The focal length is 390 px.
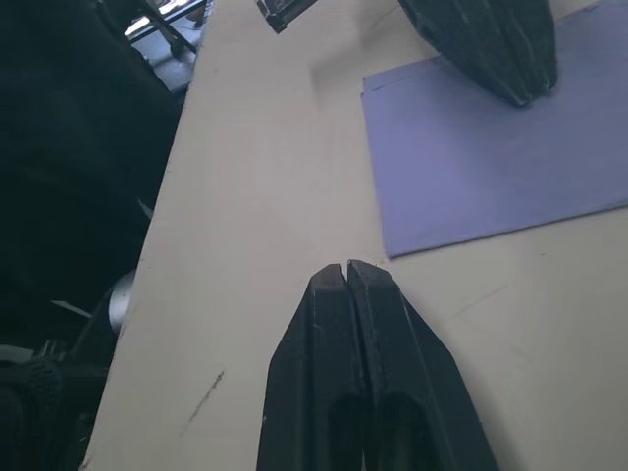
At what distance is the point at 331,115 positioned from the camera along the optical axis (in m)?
0.149

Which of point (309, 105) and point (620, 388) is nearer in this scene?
point (620, 388)

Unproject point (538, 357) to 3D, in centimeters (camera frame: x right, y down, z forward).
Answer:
(4.7, 2.6, 8.0)

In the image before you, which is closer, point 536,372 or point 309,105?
point 536,372

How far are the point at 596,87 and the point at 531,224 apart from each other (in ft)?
0.151

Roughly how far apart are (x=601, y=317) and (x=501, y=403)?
1.09 inches

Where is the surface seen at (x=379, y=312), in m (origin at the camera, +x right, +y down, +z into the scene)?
(0.012, 0.014, 0.070)

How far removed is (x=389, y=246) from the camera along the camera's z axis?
0.350 feet

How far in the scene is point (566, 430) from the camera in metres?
0.072

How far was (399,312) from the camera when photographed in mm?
70

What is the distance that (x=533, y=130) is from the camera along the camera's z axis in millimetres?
105

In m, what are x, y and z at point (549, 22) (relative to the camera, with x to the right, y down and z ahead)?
(0.063, -0.057, 0.102)

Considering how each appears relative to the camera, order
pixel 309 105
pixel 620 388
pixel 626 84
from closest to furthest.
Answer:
pixel 620 388
pixel 626 84
pixel 309 105

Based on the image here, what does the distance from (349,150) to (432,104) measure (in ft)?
0.101

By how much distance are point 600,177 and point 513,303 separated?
39mm

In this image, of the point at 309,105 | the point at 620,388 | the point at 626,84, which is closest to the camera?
the point at 620,388

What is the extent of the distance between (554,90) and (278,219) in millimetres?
92

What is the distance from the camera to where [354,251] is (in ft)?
0.364

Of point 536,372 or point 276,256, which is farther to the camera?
point 276,256

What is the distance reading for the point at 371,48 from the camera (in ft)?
0.527

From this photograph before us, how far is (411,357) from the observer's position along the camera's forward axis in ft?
0.205

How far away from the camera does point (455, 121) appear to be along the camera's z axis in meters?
0.118

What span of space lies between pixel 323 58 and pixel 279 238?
0.312 ft
